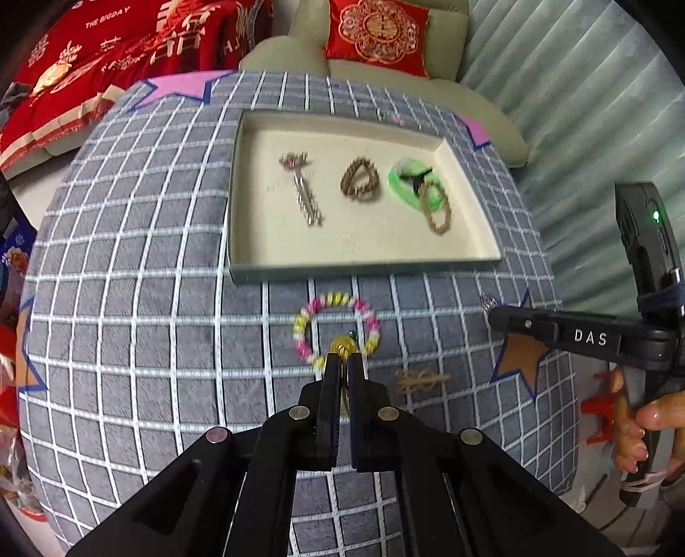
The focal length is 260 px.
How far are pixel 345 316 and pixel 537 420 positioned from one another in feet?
0.972

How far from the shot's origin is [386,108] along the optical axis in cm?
39.1

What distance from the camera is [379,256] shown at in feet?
0.841

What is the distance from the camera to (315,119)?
289 millimetres

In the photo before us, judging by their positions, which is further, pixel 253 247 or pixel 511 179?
pixel 511 179

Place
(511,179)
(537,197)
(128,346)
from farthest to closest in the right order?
(537,197), (511,179), (128,346)

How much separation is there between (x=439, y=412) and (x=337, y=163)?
0.950 feet

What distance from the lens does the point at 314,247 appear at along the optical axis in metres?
0.240

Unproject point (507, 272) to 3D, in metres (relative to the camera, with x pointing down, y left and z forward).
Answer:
(-0.010, -0.228, 0.316)

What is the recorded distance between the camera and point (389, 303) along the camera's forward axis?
24.3cm

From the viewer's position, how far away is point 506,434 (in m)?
0.221

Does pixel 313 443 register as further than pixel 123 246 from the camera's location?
No

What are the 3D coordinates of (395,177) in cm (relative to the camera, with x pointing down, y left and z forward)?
(-11.8, -6.2, 28.9)

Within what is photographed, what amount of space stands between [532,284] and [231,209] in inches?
16.04

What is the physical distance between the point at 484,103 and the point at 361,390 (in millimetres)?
1161

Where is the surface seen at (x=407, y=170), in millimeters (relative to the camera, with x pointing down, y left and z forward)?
(-143, -86, 323)

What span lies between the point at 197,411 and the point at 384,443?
0.547 ft

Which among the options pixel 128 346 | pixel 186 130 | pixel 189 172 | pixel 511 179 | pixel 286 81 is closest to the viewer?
pixel 128 346

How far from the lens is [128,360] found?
0.157 m

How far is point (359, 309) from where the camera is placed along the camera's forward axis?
229 mm

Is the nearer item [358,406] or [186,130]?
[358,406]

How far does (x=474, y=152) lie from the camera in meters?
0.427

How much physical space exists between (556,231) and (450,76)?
2.780 feet
